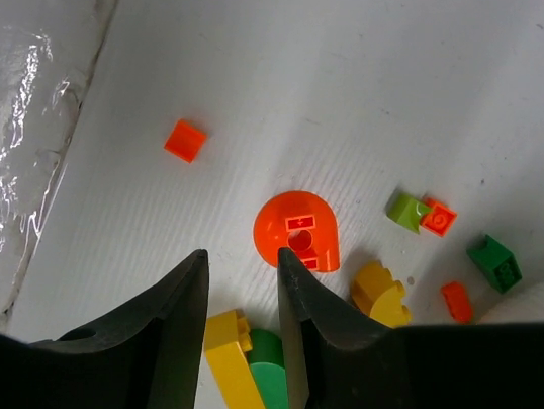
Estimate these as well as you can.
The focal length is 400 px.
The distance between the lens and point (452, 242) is 0.242 meters.
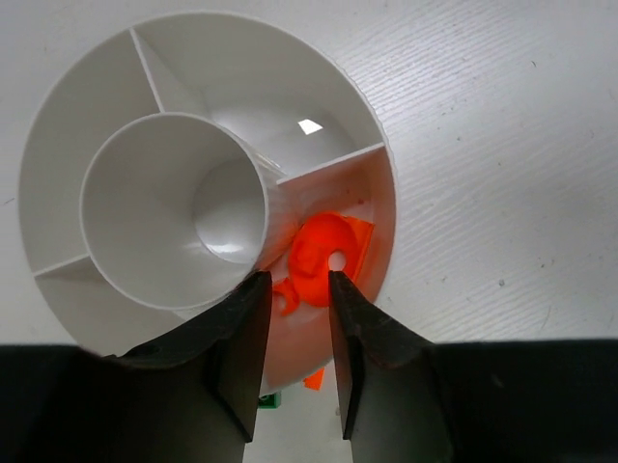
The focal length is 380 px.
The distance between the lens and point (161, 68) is 0.155 meters.
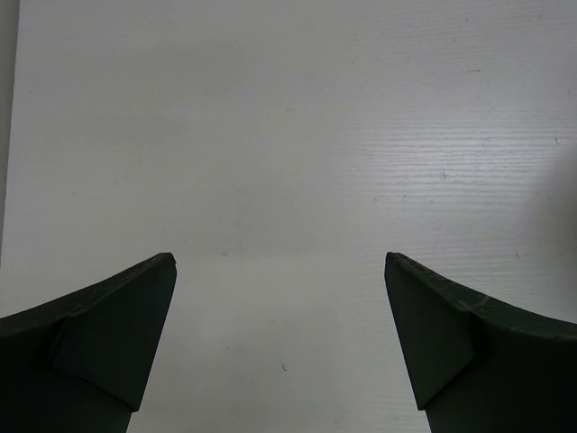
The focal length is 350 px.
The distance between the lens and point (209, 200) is 0.286 meters.
